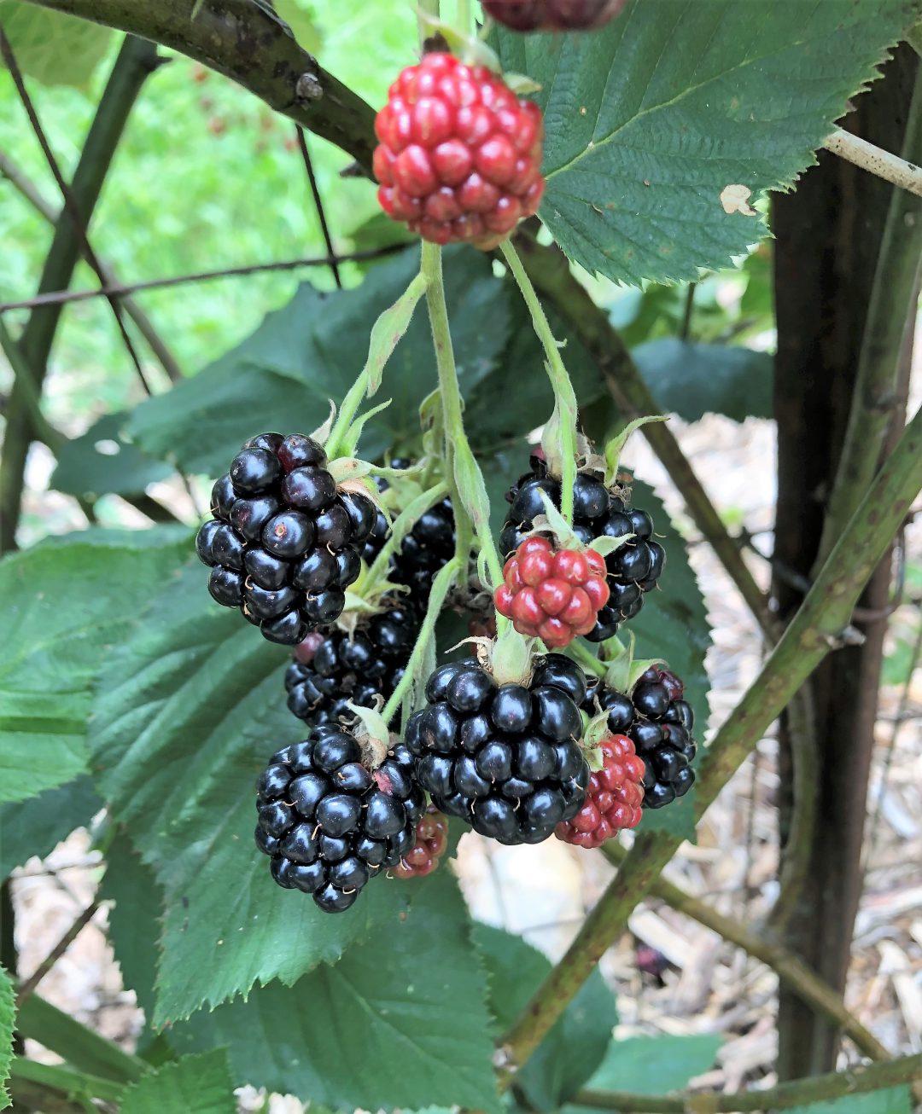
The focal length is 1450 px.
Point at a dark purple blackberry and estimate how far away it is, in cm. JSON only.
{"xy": [283, 536], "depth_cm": 17.3}
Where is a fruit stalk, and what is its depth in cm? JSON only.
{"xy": [556, 378], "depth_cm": 18.3}
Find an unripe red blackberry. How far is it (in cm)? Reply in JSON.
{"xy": [458, 152], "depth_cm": 14.5}
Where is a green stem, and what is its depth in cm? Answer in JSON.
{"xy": [455, 430], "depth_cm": 19.1}
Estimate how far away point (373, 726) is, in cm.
18.9
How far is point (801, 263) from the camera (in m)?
0.257
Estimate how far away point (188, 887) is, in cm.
22.8
